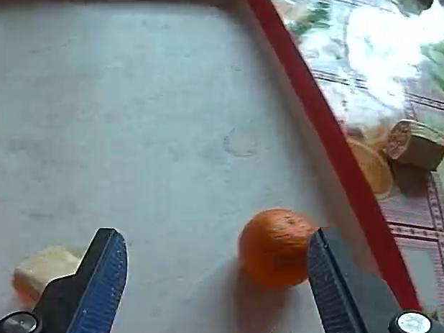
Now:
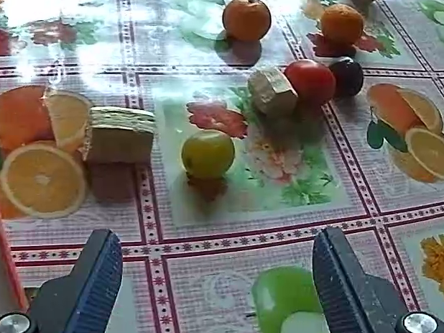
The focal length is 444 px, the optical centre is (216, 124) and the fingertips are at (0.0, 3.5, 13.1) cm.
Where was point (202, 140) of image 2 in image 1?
out of view
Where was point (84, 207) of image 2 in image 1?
[394, 195]
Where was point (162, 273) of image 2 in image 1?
out of view
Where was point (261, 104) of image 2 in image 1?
out of view
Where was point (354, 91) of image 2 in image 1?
out of view
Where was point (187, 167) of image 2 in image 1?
out of view
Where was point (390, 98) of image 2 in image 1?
out of view
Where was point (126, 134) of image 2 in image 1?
[430, 145]
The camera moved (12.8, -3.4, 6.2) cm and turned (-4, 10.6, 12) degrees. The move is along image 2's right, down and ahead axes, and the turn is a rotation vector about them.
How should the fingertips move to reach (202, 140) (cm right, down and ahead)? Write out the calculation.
Match in image 1: out of view, so can't triangulate
Depth ≈ 22.2 cm
Right of the camera = (x − centre x) × depth ÷ focal length = (202 − 216) × 22.2 ÷ 444 = -0.7 cm
Down from the camera = (y − centre y) × depth ÷ focal length = (140 − 124) × 22.2 ÷ 444 = 0.8 cm
From the fingertips = (right, down, depth) − fingertips = (-0.7, 0.8, 22.2) − (0.0, 3.5, 13.1) = (-0.7, -2.7, 9.1) cm
Between the fingers? no
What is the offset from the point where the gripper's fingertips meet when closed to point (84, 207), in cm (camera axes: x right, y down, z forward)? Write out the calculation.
Match in image 1: (394, 195)
Lens distortion: too large to triangulate
Depth ≈ 20.6 cm
Right of the camera ≈ -6.4 cm
Down from the camera ≈ 4.0 cm
From the fingertips = (right, down, depth) − fingertips = (-6.4, 4.0, 20.6) − (0.0, 3.5, 13.1) = (-6.4, 0.5, 7.5) cm
Between the fingers? no
